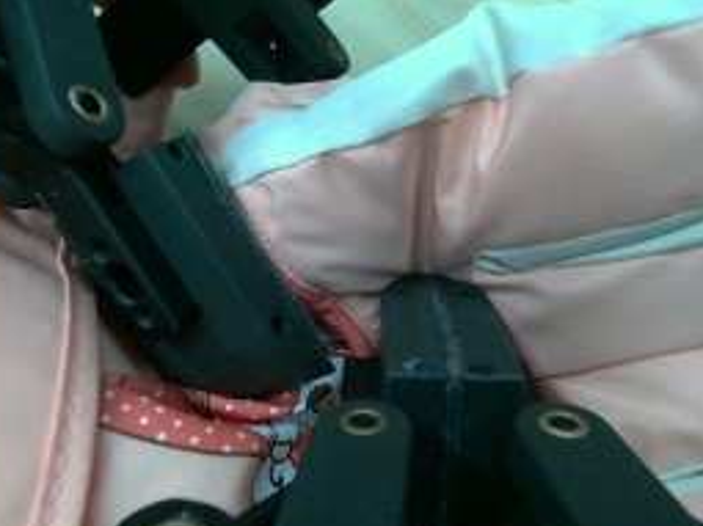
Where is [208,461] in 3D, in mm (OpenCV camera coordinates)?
(-28, 39, 116)

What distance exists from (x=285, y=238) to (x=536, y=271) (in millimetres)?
49

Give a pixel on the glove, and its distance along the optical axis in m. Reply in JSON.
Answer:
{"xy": [613, 185], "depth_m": 0.102}

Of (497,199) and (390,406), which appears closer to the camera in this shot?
(390,406)

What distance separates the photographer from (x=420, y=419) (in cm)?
7.5

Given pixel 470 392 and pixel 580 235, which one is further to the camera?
pixel 580 235

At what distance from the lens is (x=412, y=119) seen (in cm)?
10.5

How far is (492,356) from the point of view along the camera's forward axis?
78 mm

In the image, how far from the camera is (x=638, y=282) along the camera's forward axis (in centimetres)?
11.0

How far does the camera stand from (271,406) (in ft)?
0.39

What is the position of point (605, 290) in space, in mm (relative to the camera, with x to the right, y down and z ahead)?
(48, 5, 112)

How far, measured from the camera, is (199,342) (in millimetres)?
108

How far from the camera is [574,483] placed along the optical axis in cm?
5.7

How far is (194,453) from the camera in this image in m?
0.12

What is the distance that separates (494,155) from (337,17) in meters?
0.13

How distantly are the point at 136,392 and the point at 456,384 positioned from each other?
74mm

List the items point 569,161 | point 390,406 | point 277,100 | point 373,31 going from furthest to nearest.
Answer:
point 373,31
point 277,100
point 569,161
point 390,406
